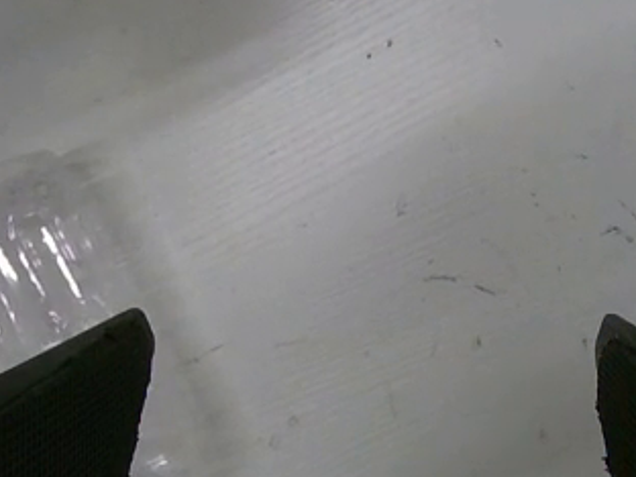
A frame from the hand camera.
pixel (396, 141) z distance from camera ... 37.9 cm
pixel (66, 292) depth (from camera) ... 41.3 cm
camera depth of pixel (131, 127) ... 39.8 cm
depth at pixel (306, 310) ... 39.6 cm
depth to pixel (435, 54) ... 37.2 cm
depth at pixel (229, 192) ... 39.5 cm
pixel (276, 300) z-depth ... 39.8 cm
